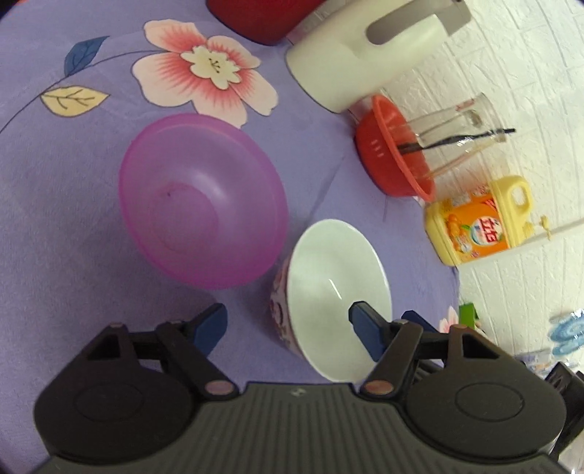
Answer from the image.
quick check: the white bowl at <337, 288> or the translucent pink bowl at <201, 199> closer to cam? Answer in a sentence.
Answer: Of the white bowl at <337, 288> and the translucent pink bowl at <201, 199>, nearest the camera position is the translucent pink bowl.
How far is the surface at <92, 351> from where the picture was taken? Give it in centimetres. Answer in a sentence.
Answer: The z-distance from the camera to the surface at <92, 351> is 6.4 cm.
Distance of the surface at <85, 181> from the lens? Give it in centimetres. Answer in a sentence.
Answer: The distance from the camera to the surface at <85, 181> is 11.8 cm.
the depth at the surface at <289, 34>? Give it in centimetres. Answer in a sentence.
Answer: Judging by eye, the surface at <289, 34> is 33.6 cm from the camera.
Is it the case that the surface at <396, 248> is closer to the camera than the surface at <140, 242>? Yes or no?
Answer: No
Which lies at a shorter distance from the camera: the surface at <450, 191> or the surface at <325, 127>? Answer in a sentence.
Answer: Of the surface at <450, 191> and the surface at <325, 127>, the camera is closer to the surface at <325, 127>.
